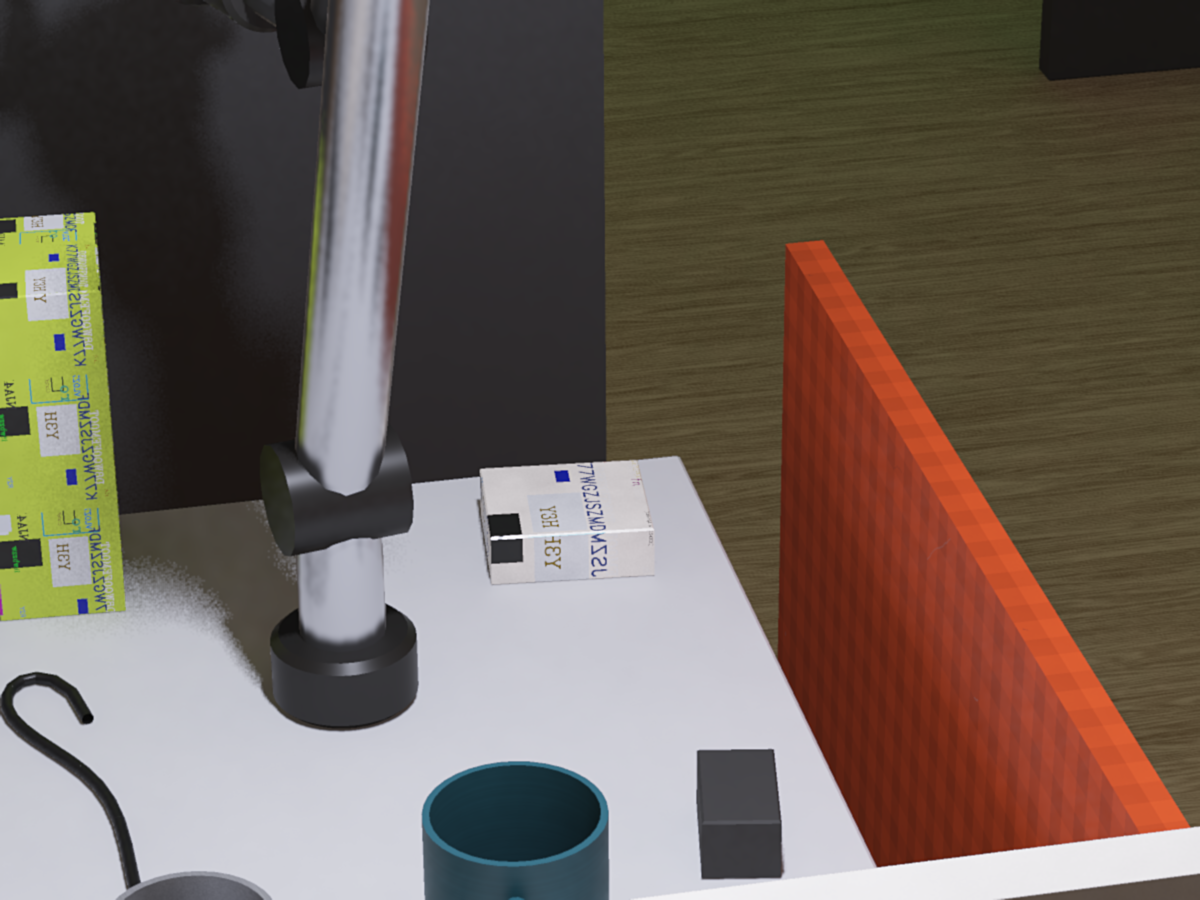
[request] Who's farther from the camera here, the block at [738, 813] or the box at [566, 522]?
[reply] box
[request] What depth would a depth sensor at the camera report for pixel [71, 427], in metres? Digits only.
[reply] 1.68
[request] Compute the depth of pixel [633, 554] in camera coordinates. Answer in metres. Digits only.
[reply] 1.75
